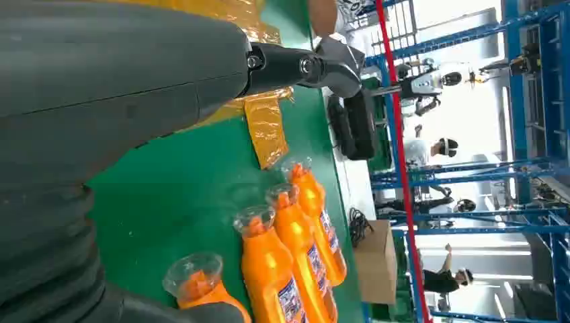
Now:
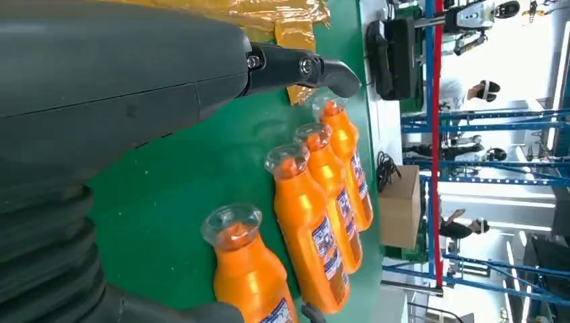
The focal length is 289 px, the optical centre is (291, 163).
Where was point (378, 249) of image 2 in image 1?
[361, 309]
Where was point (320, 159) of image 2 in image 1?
[289, 216]
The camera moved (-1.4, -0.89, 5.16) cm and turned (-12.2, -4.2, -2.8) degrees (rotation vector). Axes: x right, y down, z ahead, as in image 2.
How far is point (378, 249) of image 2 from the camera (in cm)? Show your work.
Match in image 1: (361, 309)
Lens distortion: small
With the camera's turn undone = (361, 309) rotated by (12.2, 4.2, 2.8) degrees = (372, 244)
Parallax in x = 372 - 378 = -6 px, too small to triangulate
Depth ≈ 106.2 cm
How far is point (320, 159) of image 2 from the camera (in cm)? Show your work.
Match in image 1: (289, 216)
Lens distortion: small
With the camera's turn undone = (289, 216) rotated by (12.2, 4.2, 2.8) degrees = (309, 154)
Parallax in x = 309 - 320 = -11 px
Pixels from centre = 309 - 291 = 18 px
Depth = (focal length · move right - pixels from centre · move ahead) / parallax = (289 · (-1.4) - 18 · 5.16) / (-11) = (-404.6 - 92.88) / (-11) = -497.48 / (-11) = 45.2 cm
